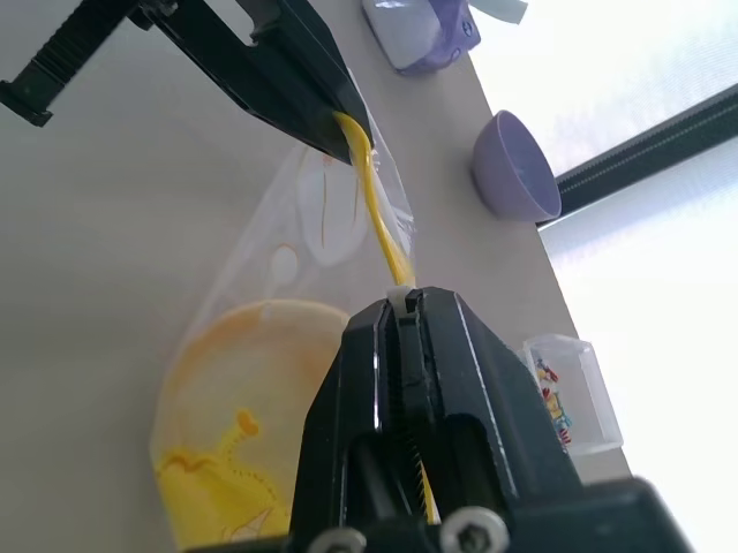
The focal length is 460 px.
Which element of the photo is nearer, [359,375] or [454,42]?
[359,375]

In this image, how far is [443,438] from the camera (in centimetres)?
6.3

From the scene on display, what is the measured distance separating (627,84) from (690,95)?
8.9 centimetres

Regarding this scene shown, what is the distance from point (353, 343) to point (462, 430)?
0.023m

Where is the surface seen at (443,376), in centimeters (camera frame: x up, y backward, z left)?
(-1.5, -6.7, -1.2)

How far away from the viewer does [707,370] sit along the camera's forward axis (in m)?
0.666

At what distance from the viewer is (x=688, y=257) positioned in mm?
695

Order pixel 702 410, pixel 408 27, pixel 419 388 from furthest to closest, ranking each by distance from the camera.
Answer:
pixel 702 410, pixel 408 27, pixel 419 388

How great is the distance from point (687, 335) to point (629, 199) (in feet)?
0.755

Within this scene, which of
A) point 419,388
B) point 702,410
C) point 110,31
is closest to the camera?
point 419,388

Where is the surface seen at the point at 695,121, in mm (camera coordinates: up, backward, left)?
(233, -678, -503)

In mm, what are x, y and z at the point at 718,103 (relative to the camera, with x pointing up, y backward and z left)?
(254, -660, -524)

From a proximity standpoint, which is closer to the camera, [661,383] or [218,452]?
[218,452]

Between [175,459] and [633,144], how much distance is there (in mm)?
812

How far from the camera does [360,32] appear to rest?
0.465 meters

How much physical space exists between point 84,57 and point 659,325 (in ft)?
2.715

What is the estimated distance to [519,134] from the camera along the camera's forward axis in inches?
23.87

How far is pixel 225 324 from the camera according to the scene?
0.169 metres

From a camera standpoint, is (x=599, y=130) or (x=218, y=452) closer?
(x=218, y=452)

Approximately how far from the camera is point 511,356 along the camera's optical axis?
0.231 feet

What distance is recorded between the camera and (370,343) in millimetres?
76

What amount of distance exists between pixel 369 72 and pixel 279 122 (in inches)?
13.86

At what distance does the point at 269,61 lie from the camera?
5.29 inches
